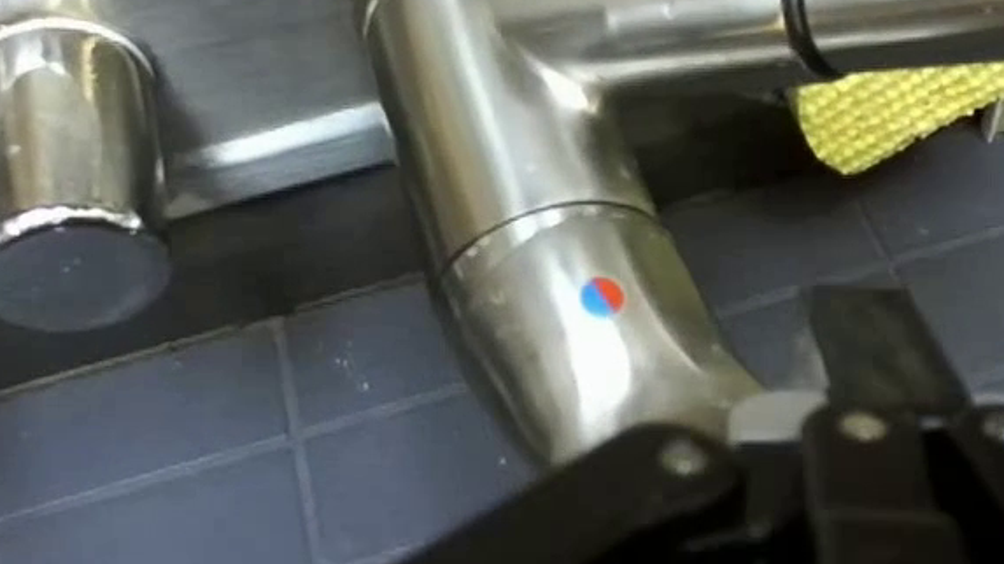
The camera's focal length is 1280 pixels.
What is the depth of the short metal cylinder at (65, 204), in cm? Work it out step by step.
Actual span ≈ 7.7 cm
Endpoints: (55, 19), (72, 330)
Span in pixels = √((72 - 55)² + (330 - 19)²) = 311 px
Depth = focal length × actual span / span in pixels = 1280 × 7.7 / 311 = 31.7 cm
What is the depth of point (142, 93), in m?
0.317
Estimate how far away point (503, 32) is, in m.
0.293
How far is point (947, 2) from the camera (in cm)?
22.3
